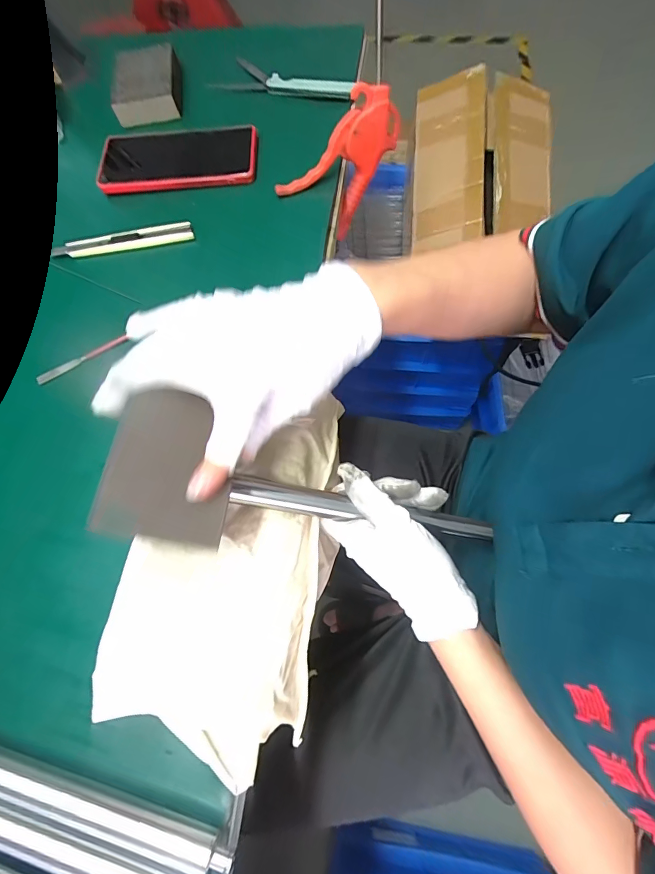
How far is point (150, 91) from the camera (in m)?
0.425
